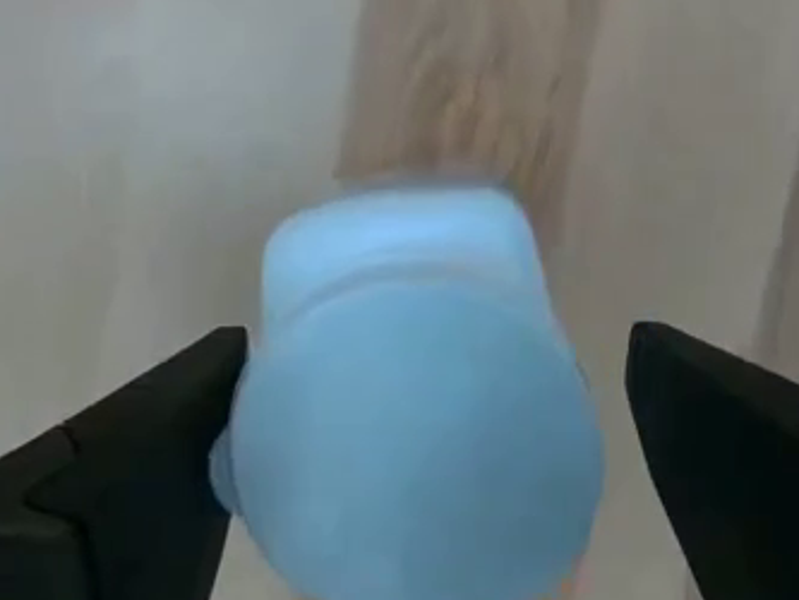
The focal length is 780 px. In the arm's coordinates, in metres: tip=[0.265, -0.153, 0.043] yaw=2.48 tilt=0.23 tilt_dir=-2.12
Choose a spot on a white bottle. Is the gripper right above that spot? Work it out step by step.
White bottle: pixel (421, 397)
Going straight down, the gripper lands at: (439, 362)
Offset right in the picture ≈ -0.004 m
Offset up in the picture ≈ 0.006 m (measured parallel to the ground, though from here the point appears below the landing spot)
Picture right, in the arm's axes = (cos(yaw), sin(yaw)) = (cos(2.48), sin(2.48)) = (-0.789, 0.614)
Picture up, in the arm's axes = (-sin(yaw), cos(yaw)) = (-0.614, -0.789)
Move = offset right × picture right + offset up × picture up = -0.004 × (-0.789, 0.614) + 0.006 × (-0.614, -0.789) = (-0.001, -0.007) m
Target = tip + move = (0.265, -0.153) + (-0.001, -0.007) = (0.264, -0.160) m
Distance to move = √((-0.001)² + (-0.007)²) = 0.007 m
Lined up (within 0.02 m)? 0.007 < 0.02, so yes
